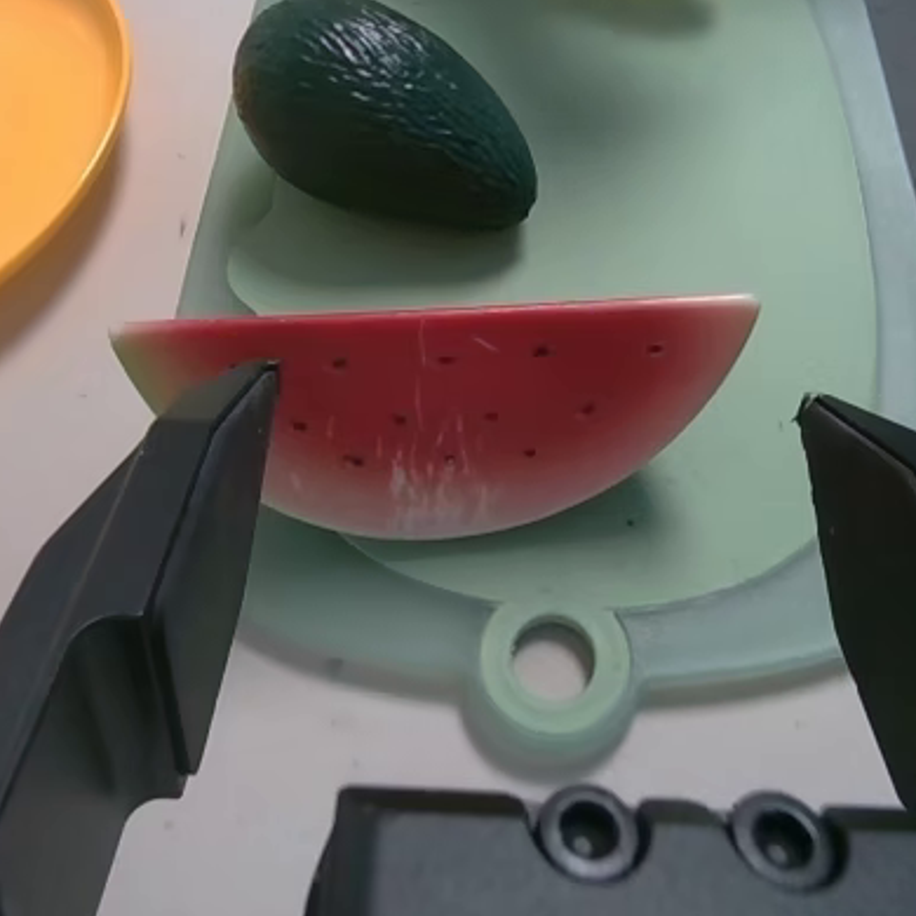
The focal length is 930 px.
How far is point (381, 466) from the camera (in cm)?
18.2
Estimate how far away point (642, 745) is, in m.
0.183
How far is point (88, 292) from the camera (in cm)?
25.6
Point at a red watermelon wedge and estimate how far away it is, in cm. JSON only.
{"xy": [466, 421], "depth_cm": 17.7}
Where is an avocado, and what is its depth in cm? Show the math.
Pixel: (360, 104)
Edges: (243, 42), (534, 201)
Size in the image = sqrt((534 - 243)^2 + (201 - 42)^2) = 332 px
Actual size: about 8.2 cm
Depth = focal length * actual size / size in the image = 930 * 8.2 / 332 = 23.0 cm
